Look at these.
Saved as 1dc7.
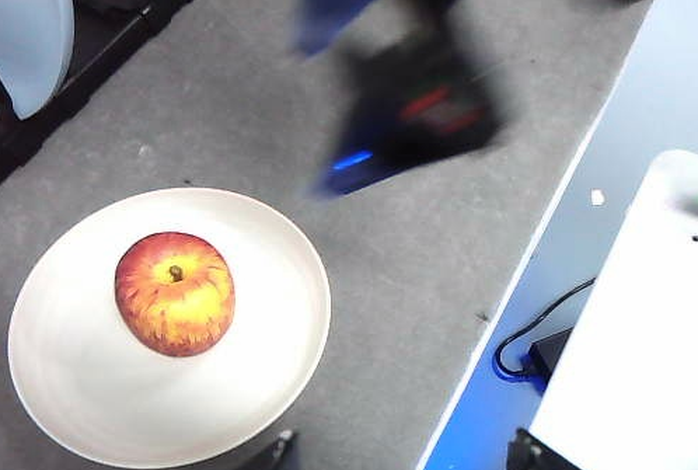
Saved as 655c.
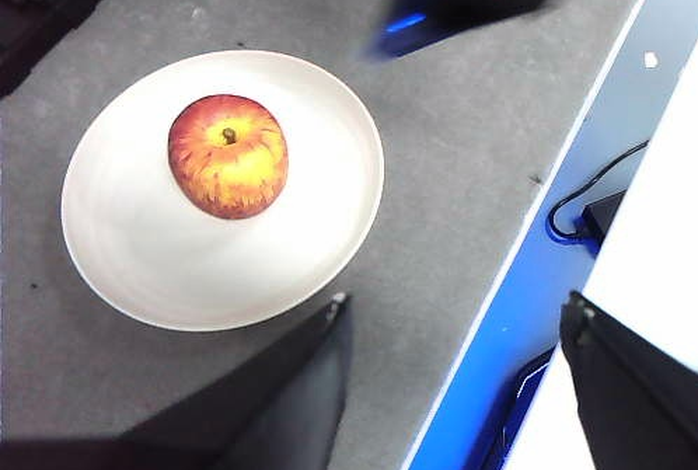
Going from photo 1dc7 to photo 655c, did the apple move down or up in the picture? Up
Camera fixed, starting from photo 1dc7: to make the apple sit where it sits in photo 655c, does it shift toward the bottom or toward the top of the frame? Toward the top
